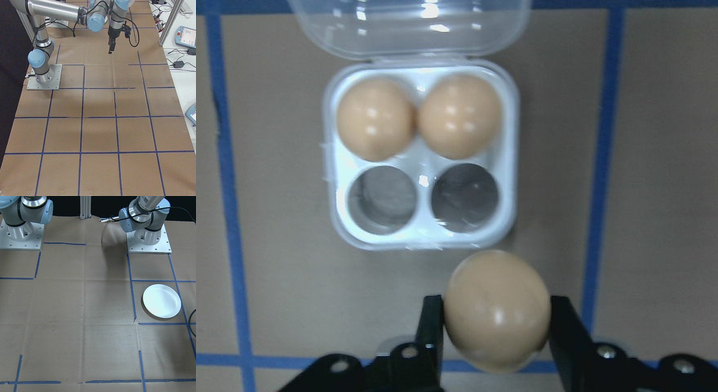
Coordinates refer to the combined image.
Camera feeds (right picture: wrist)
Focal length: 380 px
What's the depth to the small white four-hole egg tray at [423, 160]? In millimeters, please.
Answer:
The camera is 208 mm from the small white four-hole egg tray at [423, 160].
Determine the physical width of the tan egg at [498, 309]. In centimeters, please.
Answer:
3.9 cm or so.
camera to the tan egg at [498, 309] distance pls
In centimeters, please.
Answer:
The depth is 12.9 cm.
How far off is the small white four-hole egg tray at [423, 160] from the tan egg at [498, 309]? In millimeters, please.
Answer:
Close to 103 mm.
